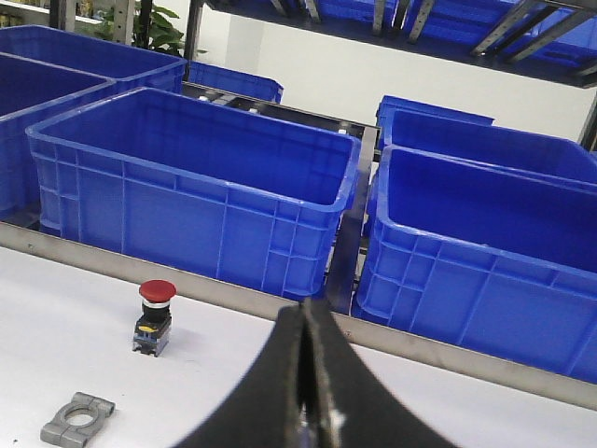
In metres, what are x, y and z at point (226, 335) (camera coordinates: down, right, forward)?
(0.152, -0.087, 0.575)

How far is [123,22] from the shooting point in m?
1.720

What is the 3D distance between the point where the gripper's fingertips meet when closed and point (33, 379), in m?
0.438

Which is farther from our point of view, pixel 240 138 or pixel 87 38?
pixel 87 38

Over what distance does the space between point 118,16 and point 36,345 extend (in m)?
1.551

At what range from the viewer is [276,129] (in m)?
0.849

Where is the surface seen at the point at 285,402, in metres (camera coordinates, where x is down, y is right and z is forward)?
(0.030, -0.002, 0.073)

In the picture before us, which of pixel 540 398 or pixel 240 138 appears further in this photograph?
pixel 240 138

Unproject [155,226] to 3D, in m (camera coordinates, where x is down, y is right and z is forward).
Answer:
(0.017, -0.189, 0.620)

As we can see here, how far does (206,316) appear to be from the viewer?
60.6cm

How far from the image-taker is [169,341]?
0.543 meters

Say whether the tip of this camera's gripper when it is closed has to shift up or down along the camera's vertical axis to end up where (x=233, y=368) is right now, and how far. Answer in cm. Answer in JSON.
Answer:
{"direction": "down", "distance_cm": 14.3}

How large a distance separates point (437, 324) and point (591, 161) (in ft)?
1.960

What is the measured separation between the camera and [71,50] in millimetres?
1223

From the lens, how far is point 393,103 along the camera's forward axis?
6.194 ft

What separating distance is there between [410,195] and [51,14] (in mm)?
1203

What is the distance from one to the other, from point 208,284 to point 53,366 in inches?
8.32

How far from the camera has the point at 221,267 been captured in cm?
62.8

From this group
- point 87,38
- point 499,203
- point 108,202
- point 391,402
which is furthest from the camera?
point 87,38

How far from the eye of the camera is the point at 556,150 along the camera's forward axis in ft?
3.549

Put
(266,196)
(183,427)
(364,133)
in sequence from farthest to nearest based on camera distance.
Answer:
(364,133)
(266,196)
(183,427)

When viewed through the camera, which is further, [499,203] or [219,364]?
[499,203]

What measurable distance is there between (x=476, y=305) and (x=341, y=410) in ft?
1.813

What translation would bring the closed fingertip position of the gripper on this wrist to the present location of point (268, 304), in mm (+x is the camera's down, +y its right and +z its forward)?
(92, -40, 507)

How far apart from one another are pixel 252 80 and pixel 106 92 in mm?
1276

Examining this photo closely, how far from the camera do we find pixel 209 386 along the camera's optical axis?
19.18 inches

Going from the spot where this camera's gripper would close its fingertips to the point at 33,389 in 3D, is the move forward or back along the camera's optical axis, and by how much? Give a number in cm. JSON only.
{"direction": "forward", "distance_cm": 32.0}
